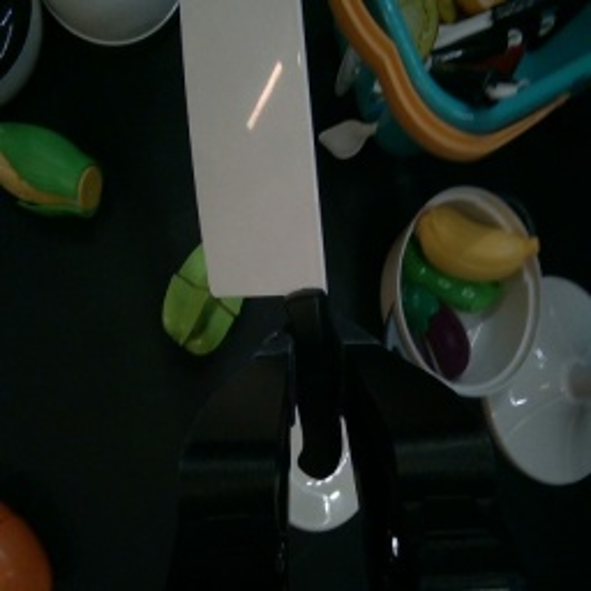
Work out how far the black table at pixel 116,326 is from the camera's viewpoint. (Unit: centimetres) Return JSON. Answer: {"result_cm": 27.1}
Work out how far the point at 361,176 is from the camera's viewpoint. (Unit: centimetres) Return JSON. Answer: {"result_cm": 33.0}
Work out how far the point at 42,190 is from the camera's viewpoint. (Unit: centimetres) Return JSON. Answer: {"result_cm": 25.1}
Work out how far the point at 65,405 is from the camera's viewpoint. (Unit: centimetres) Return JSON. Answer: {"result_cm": 25.9}
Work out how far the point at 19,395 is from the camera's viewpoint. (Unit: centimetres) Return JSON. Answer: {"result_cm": 25.5}
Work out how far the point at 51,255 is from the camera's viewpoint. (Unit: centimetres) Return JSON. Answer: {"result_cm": 27.0}
